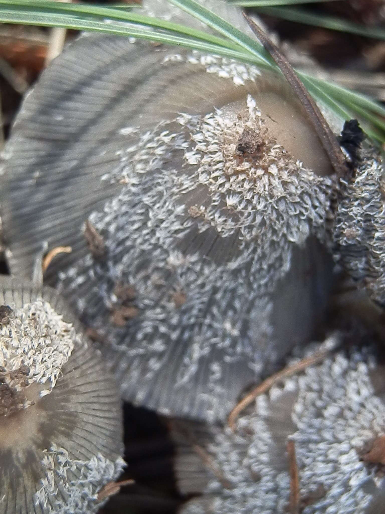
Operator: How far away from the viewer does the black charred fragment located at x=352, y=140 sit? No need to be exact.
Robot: The black charred fragment located at x=352, y=140 sits about 9 centimetres away.
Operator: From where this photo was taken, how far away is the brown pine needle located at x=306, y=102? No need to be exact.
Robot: Close to 9 centimetres.
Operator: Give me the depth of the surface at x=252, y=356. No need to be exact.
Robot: Its depth is about 10 centimetres.
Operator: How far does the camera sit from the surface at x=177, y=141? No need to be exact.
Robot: Its depth is about 9 centimetres.
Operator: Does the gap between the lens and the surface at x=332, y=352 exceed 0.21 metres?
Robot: Nope.
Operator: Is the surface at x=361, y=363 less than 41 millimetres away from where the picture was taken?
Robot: Nope.
